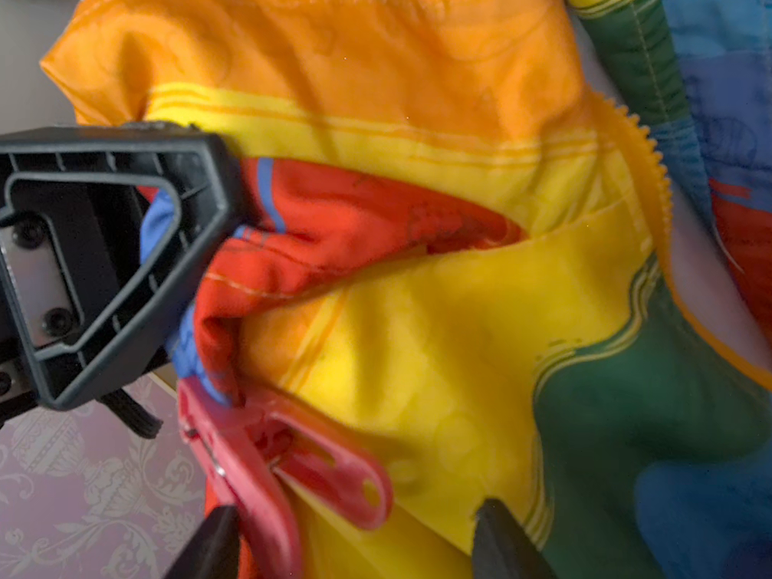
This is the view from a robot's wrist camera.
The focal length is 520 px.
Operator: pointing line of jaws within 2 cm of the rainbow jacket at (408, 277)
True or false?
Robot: false
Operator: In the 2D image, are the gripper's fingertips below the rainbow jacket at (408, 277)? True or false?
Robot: True.
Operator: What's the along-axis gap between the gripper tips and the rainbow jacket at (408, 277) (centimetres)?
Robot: Approx. 2.4 cm.
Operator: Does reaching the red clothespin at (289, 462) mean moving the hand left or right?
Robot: I'm going with left.
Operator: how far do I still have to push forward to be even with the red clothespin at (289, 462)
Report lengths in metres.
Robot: Estimated 0.007 m.
